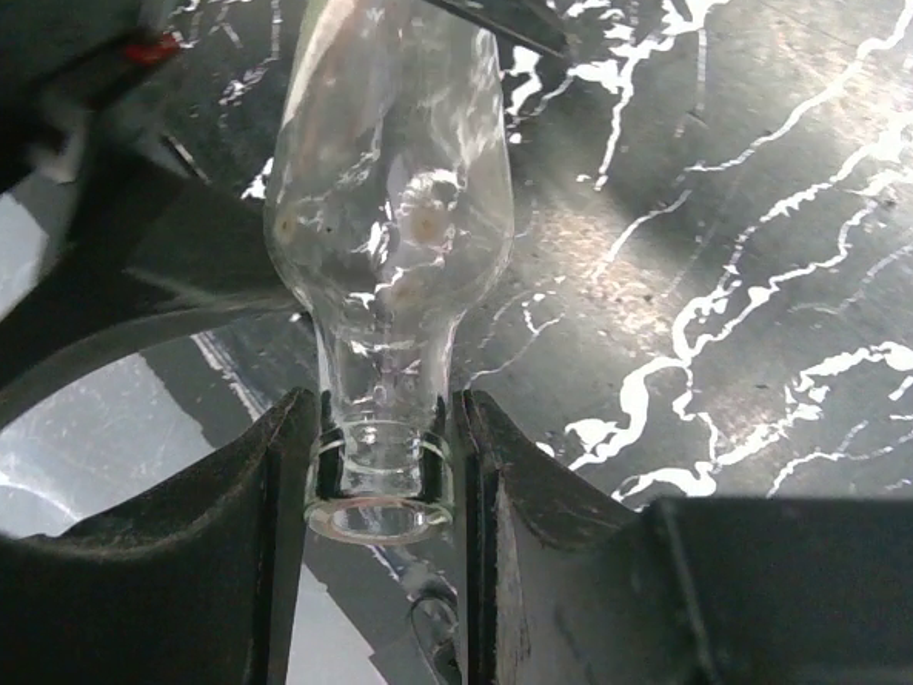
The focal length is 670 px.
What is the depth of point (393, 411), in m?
0.136
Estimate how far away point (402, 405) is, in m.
0.138
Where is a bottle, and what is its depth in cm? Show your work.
Location: (387, 208)
Opposite edges: (266, 231), (494, 280)
Size in the image = √((494 − 266)² + (280 − 231)²) = 233 px
Physical size ≈ 5.5 cm
Distance = focal length × physical size ÷ size in the image = 670 × 5.5 ÷ 233 = 15.8 cm
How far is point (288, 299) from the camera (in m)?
0.192
